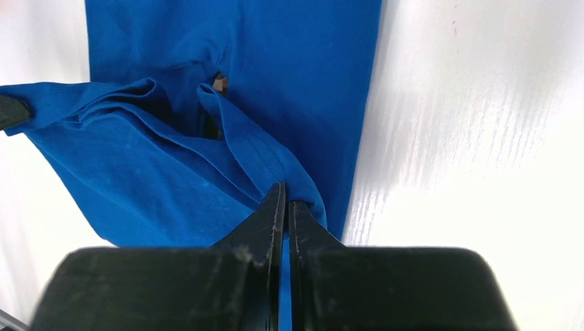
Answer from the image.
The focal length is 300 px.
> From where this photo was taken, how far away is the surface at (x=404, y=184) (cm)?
18.6
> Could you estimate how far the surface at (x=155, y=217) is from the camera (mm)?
210
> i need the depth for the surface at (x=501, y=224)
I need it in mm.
171
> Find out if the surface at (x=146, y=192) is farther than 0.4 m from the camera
nope
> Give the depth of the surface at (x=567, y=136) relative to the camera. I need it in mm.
150
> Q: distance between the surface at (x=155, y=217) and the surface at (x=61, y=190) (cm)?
20.8
